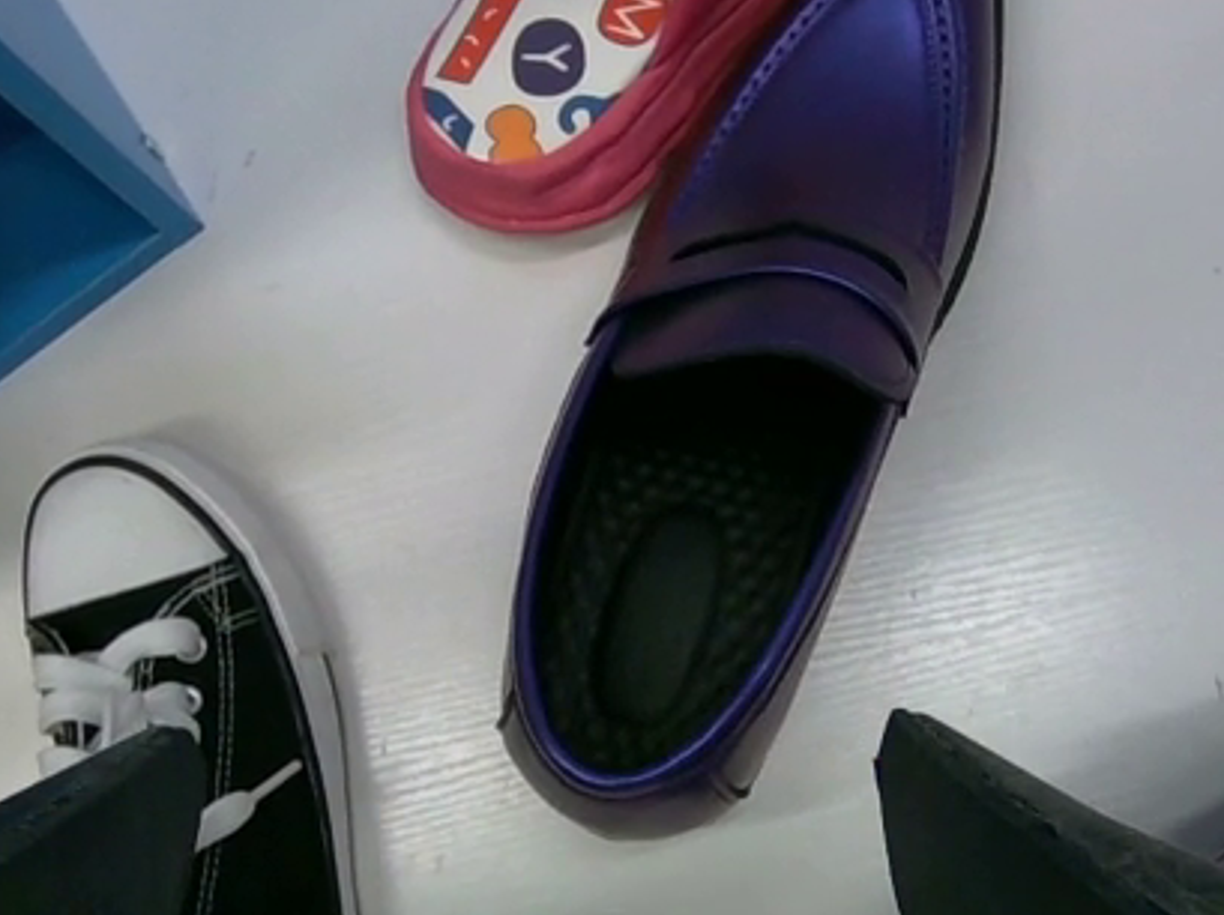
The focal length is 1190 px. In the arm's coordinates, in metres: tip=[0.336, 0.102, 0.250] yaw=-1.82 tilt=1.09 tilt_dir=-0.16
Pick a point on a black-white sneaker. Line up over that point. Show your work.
Black-white sneaker: pixel (169, 617)
Spot straight below the gripper: (659, 794)
Gap right in the image ~ -0.155 m
Gap up in the image ~ 0.059 m
Image right, in the arm's axes = (cos(yaw), sin(yaw)) = (cos(-1.82), sin(-1.82)) = (-0.247, -0.969)
Image up, in the arm's axes = (-sin(yaw), cos(yaw)) = (0.969, -0.247)
Move = gap right * image right + gap up * image up = -0.155 * (-0.247, -0.969) + 0.059 * (0.969, -0.247) = (0.095, 0.136) m
Goal = tip + move = (0.336, 0.102) + (0.095, 0.136) = (0.431, 0.238) m
Length of the move = sqrt(0.095**2 + 0.136**2) = 0.166 m
Lined up before the move (within 0.02 m)? 0.166 >= 0.02, so no
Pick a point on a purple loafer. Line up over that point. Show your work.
Purple loafer: pixel (800, 252)
Spot straight below the gripper: (659, 794)
Gap right in the image ~ 0.038 m
Gap up in the image ~ 0.134 m
Image right, in the arm's axes = (cos(yaw), sin(yaw)) = (cos(-1.82), sin(-1.82)) = (-0.247, -0.969)
Image up, in the arm's axes = (-sin(yaw), cos(yaw)) = (0.969, -0.247)
Move = gap right * image right + gap up * image up = 0.038 * (-0.247, -0.969) + 0.134 * (0.969, -0.247) = (0.120, -0.070) m
Goal = tip + move = (0.336, 0.102) + (0.120, -0.070) = (0.456, 0.032) m
Length of the move = sqrt(0.120**2 + (-0.070)**2) = 0.139 m
Lined up before the move (within 0.02 m)? 0.139 >= 0.02, so no
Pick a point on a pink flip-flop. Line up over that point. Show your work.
Pink flip-flop: pixel (588, 43)
Spot straight below the gripper: (659, 794)
Gap right in the image ~ -0.022 m
Gap up in the image ~ 0.232 m
Image right, in the arm's axes = (cos(yaw), sin(yaw)) = (cos(-1.82), sin(-1.82)) = (-0.247, -0.969)
Image up, in the arm's axes = (-sin(yaw), cos(yaw)) = (0.969, -0.247)
Move = gap right * image right + gap up * image up = -0.022 * (-0.247, -0.969) + 0.232 * (0.969, -0.247) = (0.230, -0.036) m
Goal = tip + move = (0.336, 0.102) + (0.230, -0.036) = (0.566, 0.066) m
Length of the move = sqrt(0.230**2 + (-0.036)**2) = 0.233 m
Lined up before the move (within 0.02 m)? 0.233 >= 0.02, so no
